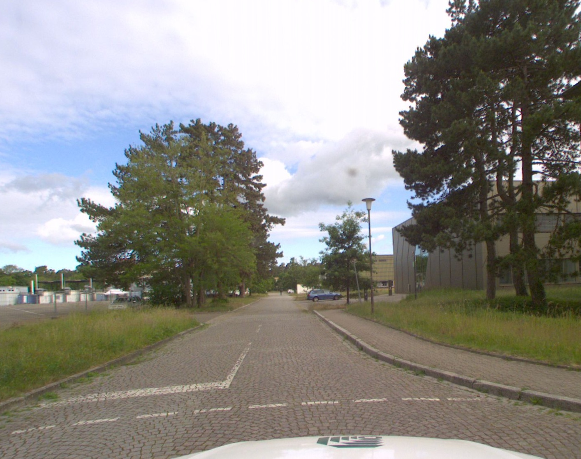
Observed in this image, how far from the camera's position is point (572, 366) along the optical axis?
598 cm

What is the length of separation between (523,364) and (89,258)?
1490 inches

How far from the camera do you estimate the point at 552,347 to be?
22.7ft

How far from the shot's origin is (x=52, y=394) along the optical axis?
22.7 ft

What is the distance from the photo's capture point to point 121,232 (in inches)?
1345

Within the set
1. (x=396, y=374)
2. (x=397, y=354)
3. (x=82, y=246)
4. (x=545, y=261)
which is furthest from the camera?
(x=82, y=246)

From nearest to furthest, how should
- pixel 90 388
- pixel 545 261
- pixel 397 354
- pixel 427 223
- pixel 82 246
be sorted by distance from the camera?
pixel 90 388 < pixel 397 354 < pixel 545 261 < pixel 427 223 < pixel 82 246

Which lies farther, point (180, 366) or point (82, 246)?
point (82, 246)

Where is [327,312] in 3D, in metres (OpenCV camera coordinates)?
(2.33, 5.10, 24.30)

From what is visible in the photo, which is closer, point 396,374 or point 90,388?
point 396,374

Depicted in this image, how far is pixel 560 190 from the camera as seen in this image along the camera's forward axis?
48.6 ft

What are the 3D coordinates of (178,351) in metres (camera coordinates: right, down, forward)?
(-3.16, 3.47, 11.64)

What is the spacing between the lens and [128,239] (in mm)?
35078

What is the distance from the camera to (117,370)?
30.7 feet

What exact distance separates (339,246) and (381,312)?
1408 centimetres

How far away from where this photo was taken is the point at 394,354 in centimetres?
841

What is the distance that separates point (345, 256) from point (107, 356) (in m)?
20.7

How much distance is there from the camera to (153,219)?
3505 cm

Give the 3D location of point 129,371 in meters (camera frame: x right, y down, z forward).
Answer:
(-3.44, 3.05, 8.85)

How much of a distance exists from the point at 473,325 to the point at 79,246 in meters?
36.7

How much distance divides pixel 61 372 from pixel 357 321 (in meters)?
11.1

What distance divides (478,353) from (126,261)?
37.5m
